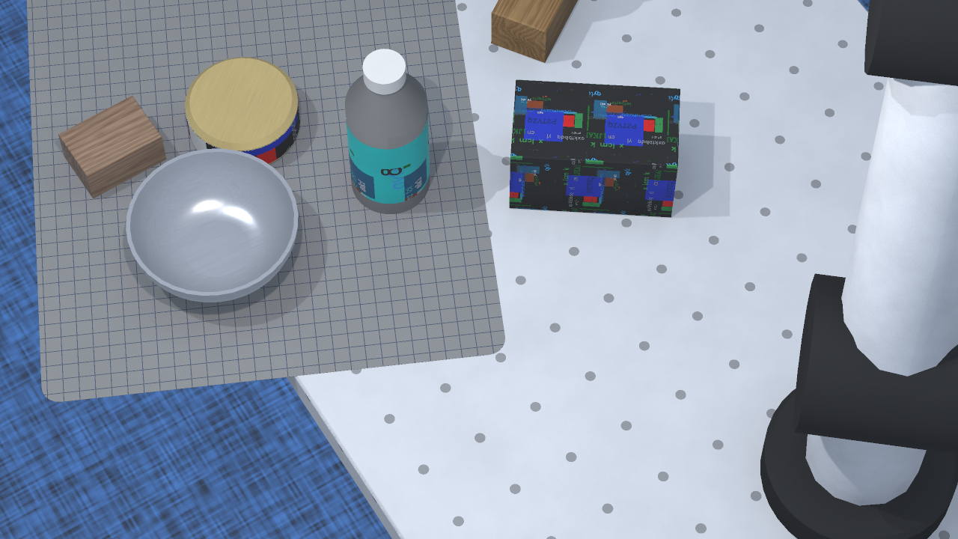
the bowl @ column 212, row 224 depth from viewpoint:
179 centimeters.
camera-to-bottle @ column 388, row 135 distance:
170 centimeters.
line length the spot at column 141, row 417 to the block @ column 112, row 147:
87 centimeters.
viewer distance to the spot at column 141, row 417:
261 centimeters.
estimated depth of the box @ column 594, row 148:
174 centimeters.
